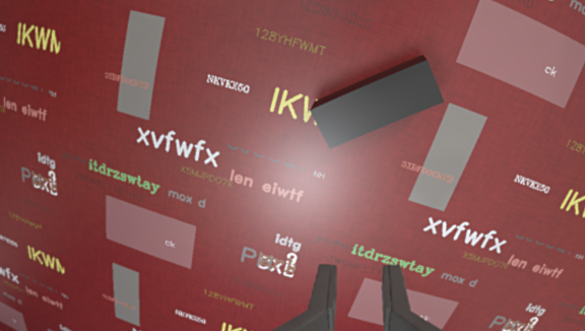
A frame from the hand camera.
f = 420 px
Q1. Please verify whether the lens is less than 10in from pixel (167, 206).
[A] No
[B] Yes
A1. A

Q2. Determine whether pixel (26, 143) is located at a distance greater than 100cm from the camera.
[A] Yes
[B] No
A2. B

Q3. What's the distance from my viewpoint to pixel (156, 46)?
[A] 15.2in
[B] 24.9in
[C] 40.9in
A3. A

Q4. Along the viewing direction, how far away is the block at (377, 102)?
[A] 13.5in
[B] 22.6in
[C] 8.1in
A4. A

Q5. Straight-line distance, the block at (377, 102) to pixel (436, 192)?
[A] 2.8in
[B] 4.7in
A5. B

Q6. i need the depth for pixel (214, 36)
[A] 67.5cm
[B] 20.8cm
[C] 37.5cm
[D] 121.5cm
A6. C

